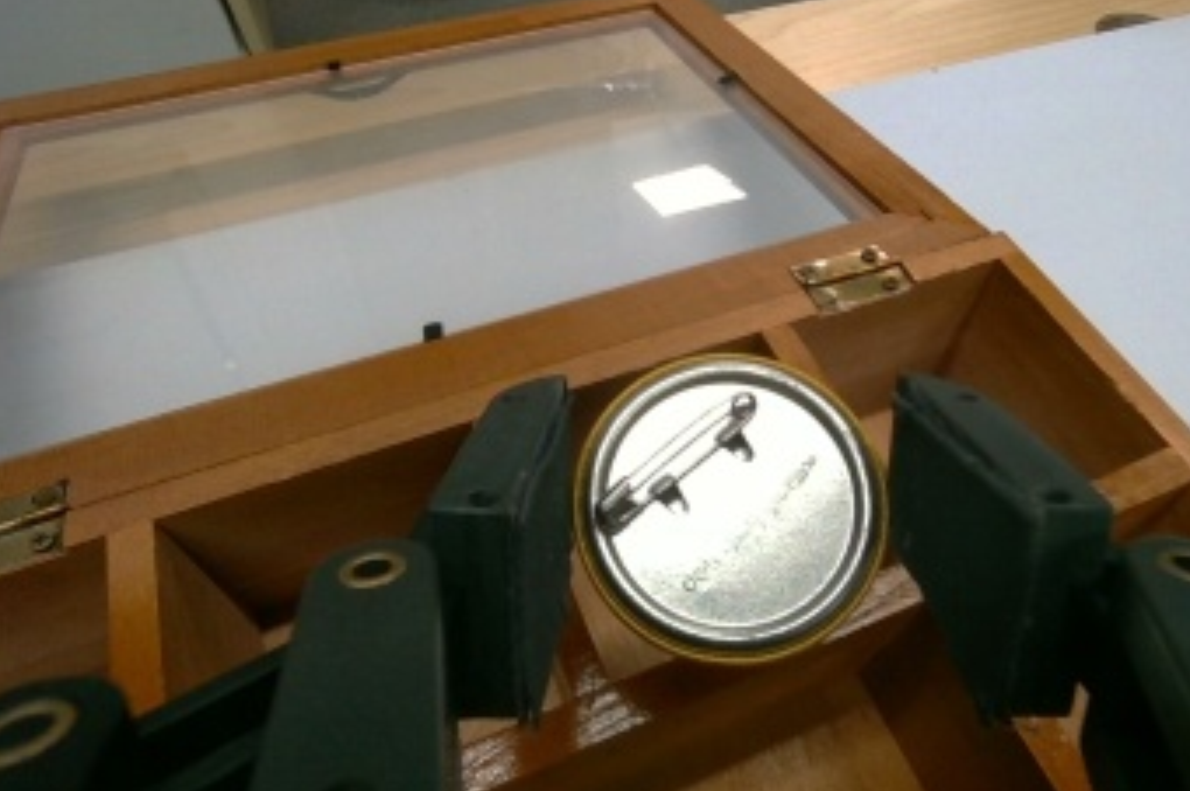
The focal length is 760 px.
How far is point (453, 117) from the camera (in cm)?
25.5
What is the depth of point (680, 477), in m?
0.095
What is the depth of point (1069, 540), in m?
0.067
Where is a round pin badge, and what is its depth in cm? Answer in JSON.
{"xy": [729, 509], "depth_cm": 9.4}
